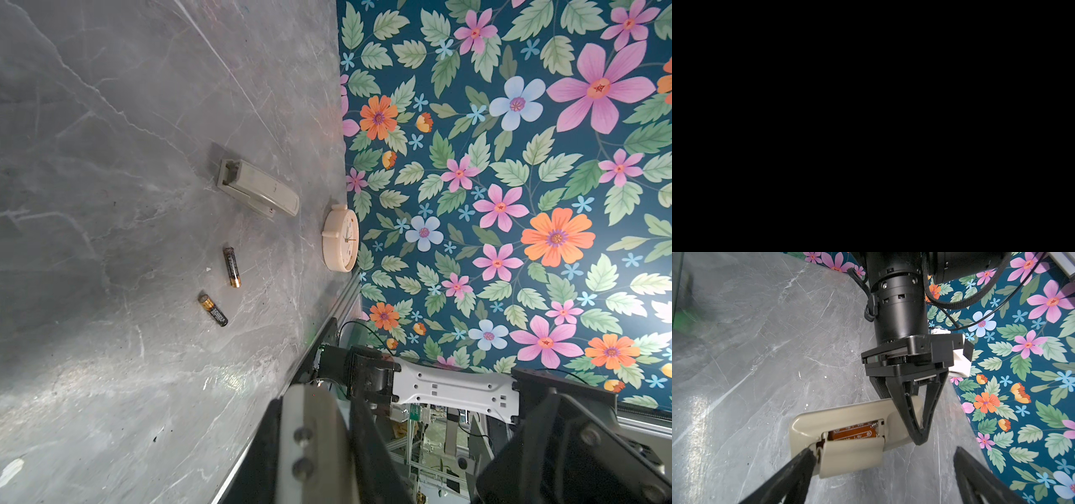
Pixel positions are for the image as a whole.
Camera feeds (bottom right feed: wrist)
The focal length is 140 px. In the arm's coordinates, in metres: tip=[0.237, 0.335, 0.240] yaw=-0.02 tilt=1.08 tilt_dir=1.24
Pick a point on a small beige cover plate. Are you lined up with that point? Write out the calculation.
Small beige cover plate: pixel (853, 457)
Spot straight below the gripper: (859, 455)
Offset right in the picture ~ -0.005 m
Offset up in the picture ~ -0.001 m
Picture right, in the arm's axes = (cos(yaw), sin(yaw)) = (cos(-0.02), sin(-0.02)) = (1.000, -0.020)
Picture up, in the arm's axes = (-sin(yaw), cos(yaw)) = (0.020, 1.000)
Move = offset right * picture right + offset up * picture up = -0.005 * (1.000, -0.020) + (-0.001) * (0.020, 1.000) = (-0.005, -0.001) m
Target = tip + move = (0.237, 0.335) + (-0.005, -0.001) = (0.232, 0.334) m
Distance to move = sqrt((-0.005)**2 + (-0.001)**2) = 0.005 m
Lined up (within 0.02 m)? 0.005 < 0.02, so yes
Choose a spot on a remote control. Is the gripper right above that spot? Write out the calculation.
Remote control: pixel (846, 414)
Spot straight below the gripper: (859, 455)
Offset right in the picture ~ -0.019 m
Offset up in the picture ~ 0.030 m
Picture right, in the arm's axes = (cos(yaw), sin(yaw)) = (cos(-0.02), sin(-0.02)) = (1.000, -0.020)
Picture up, in the arm's axes = (-sin(yaw), cos(yaw)) = (0.020, 1.000)
Move = offset right * picture right + offset up * picture up = -0.019 * (1.000, -0.020) + 0.030 * (0.020, 1.000) = (-0.018, 0.030) m
Target = tip + move = (0.237, 0.335) + (-0.018, 0.030) = (0.219, 0.365) m
Distance to move = sqrt((-0.018)**2 + 0.030**2) = 0.035 m
Lined up (within 0.02 m)? 0.035 >= 0.02, so no
